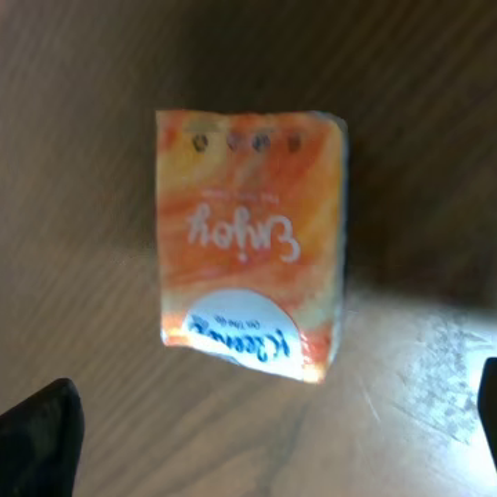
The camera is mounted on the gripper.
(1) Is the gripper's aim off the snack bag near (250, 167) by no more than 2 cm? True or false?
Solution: false
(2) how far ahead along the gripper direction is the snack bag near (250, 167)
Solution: 46 mm
